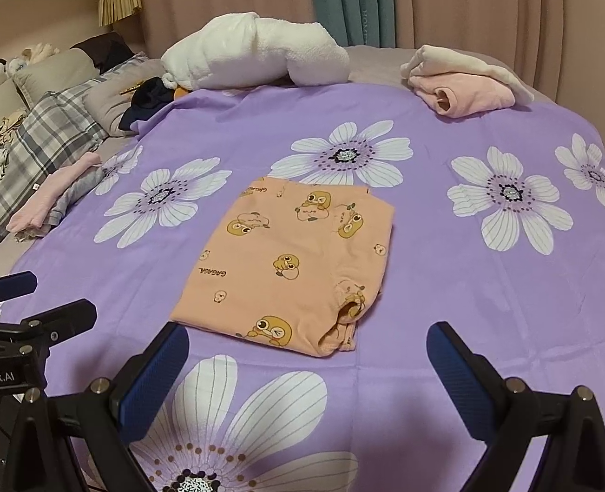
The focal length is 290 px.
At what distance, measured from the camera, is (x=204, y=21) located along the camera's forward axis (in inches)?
43.26

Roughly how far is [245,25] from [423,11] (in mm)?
933

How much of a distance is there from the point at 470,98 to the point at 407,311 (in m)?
0.47

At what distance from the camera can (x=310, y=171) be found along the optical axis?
456 mm

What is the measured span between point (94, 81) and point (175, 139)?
761 millimetres

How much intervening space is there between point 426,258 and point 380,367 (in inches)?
5.38

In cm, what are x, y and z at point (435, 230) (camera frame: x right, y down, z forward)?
(16.3, -1.8, 32.2)

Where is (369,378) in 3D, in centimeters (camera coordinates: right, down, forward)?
(5.4, 10.8, 20.9)

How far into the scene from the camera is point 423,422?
0.17 metres

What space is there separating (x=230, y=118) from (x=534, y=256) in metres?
0.66

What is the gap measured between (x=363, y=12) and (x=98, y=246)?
1.35 meters

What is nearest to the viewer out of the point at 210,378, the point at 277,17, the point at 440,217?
the point at 210,378

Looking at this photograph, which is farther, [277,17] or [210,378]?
[277,17]

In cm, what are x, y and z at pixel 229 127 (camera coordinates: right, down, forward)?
(-17.3, -27.7, 61.1)

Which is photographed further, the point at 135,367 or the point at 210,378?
the point at 210,378

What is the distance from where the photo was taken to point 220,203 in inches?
16.45

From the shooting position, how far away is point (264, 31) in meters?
0.50

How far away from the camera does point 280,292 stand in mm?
255

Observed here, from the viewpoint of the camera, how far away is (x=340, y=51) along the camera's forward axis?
0.53 meters

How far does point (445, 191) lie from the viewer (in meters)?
0.37

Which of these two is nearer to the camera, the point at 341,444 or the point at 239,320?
the point at 341,444

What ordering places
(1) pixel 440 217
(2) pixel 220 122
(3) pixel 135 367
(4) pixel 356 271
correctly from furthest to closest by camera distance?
1. (2) pixel 220 122
2. (1) pixel 440 217
3. (4) pixel 356 271
4. (3) pixel 135 367

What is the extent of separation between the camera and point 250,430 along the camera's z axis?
185 mm
